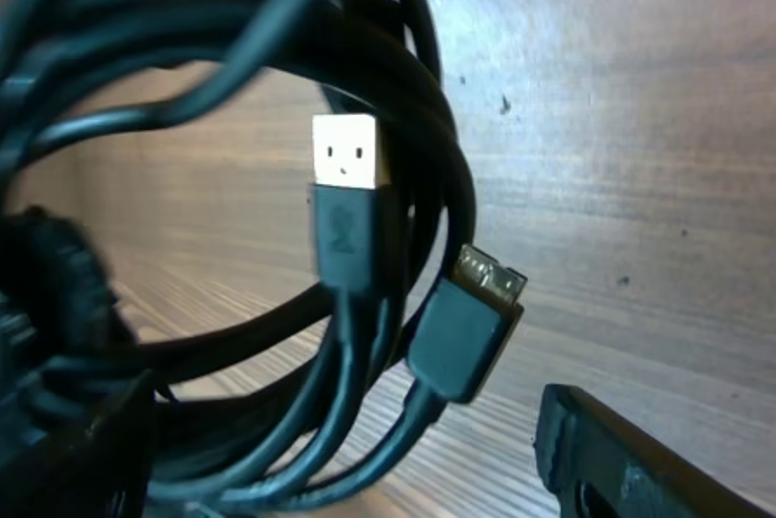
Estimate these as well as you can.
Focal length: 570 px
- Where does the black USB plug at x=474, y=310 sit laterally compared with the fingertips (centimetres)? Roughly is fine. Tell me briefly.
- Probably 2 centimetres to the right.
